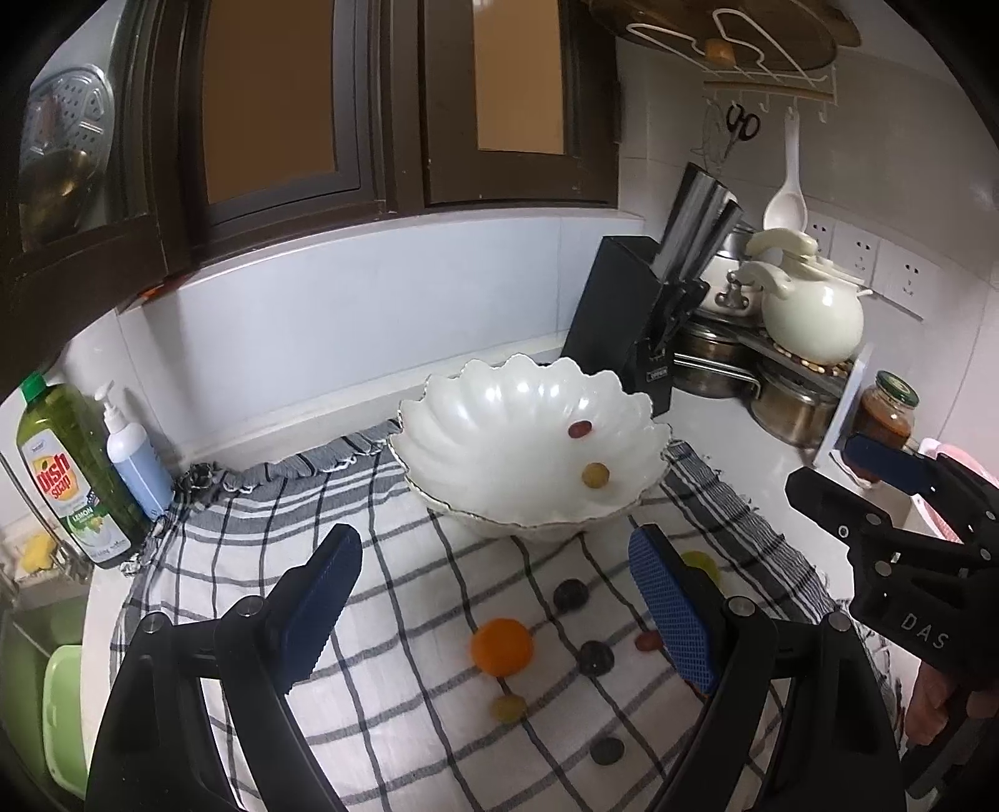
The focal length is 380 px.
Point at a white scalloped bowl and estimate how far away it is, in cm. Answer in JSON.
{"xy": [484, 446], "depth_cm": 44.6}
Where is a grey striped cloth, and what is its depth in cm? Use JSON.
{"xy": [393, 717], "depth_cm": 20.7}
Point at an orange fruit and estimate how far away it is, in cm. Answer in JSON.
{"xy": [501, 646], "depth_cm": 23.0}
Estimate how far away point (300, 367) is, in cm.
41.9
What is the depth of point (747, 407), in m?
0.518
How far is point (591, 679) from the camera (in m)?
0.230
